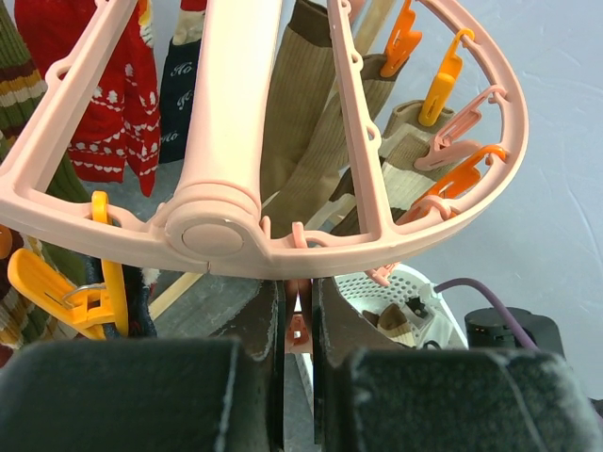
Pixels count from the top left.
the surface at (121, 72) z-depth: 13.7 inches.
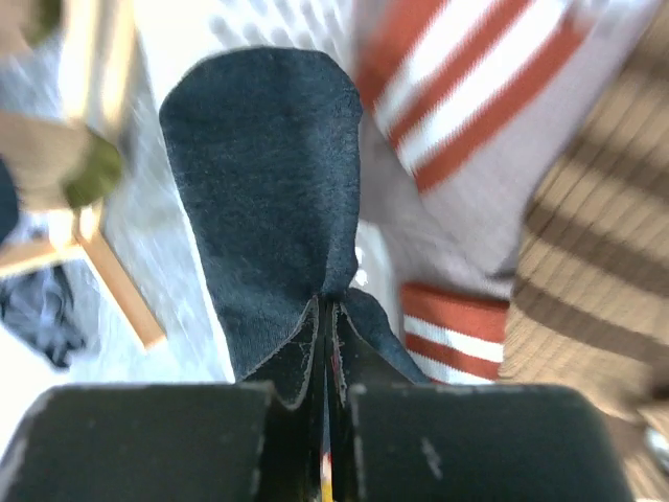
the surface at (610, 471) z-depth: 1.2 inches.
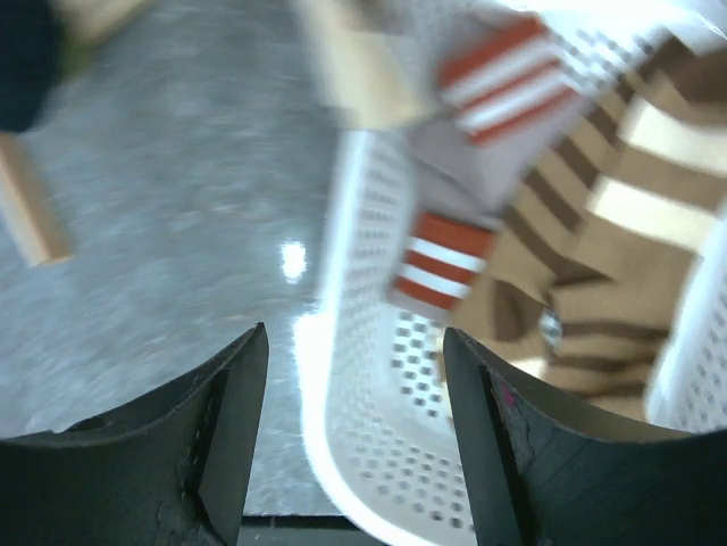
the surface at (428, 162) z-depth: 11.0 inches.
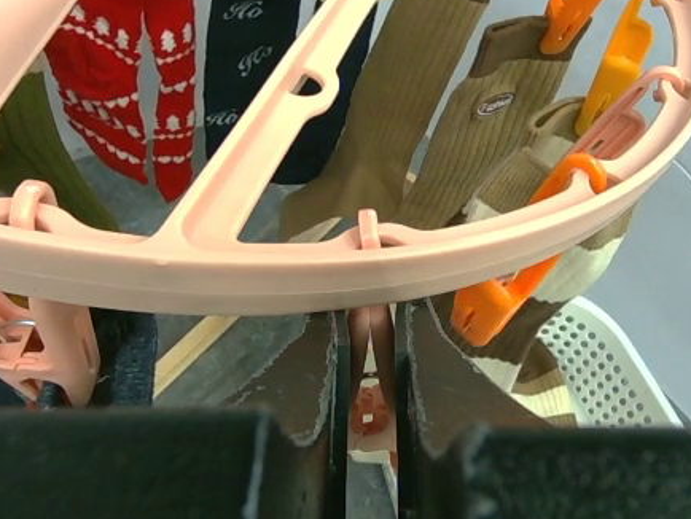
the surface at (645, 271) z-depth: 24.5 inches.
